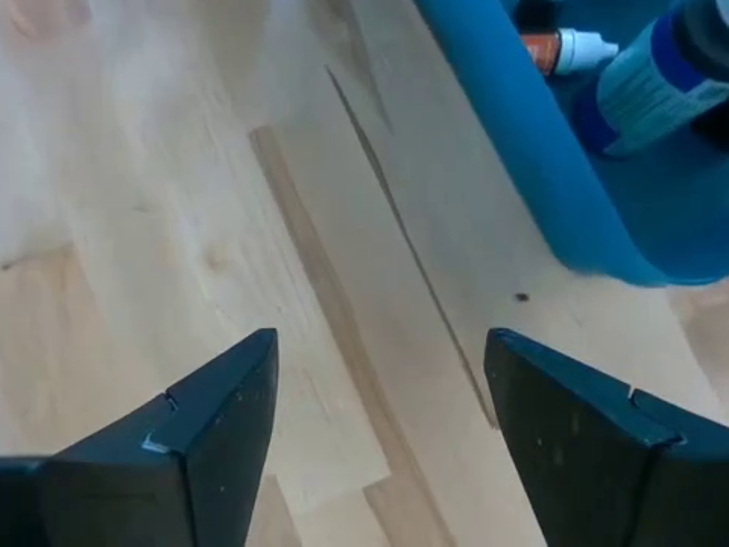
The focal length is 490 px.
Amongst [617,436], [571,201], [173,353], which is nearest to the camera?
[617,436]

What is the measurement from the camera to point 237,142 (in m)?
0.211

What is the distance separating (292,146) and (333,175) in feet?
0.072

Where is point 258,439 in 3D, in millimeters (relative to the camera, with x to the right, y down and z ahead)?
(-19, 30, 88)

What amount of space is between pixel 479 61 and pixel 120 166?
0.154m

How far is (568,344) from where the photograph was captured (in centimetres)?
20.3

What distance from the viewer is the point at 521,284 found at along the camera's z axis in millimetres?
205

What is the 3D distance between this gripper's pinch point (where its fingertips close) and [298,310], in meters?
0.100

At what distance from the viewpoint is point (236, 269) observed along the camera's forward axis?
205 millimetres

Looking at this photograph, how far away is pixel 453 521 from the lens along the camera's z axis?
0.195m

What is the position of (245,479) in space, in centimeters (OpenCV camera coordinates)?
(-2.0, 3.4, 8.0)

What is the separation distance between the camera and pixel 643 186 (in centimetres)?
21.0

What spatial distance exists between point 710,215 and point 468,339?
114mm

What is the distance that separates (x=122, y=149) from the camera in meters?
0.210

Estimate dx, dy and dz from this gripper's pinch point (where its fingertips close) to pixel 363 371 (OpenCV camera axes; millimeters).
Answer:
(-7, 21, 92)

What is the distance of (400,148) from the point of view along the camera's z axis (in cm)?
21.1

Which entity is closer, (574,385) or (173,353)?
(574,385)

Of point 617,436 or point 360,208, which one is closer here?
point 617,436

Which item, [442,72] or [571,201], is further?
[442,72]

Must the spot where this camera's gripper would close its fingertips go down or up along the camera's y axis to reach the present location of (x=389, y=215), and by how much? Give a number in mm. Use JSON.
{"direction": "up", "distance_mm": 43}

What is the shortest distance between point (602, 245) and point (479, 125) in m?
0.083

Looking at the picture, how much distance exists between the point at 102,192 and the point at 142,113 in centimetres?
3.9

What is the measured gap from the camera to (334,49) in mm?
216

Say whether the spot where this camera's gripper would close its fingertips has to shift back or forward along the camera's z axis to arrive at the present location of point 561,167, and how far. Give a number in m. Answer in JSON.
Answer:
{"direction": "forward", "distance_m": 0.049}

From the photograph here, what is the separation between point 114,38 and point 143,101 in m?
0.033

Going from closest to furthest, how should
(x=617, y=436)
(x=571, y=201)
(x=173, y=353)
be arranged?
(x=617, y=436), (x=571, y=201), (x=173, y=353)

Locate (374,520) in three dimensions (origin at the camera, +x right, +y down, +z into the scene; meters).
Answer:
(0.004, 0.098, 0.194)
